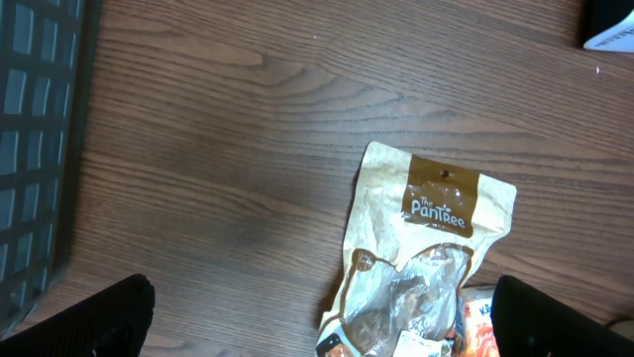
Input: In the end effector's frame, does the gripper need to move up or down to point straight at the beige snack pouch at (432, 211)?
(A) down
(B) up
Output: A
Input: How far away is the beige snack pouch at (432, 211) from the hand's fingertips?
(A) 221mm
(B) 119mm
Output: A
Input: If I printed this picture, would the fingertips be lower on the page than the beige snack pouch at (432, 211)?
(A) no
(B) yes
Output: B
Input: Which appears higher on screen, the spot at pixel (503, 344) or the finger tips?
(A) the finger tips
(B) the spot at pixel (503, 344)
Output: A
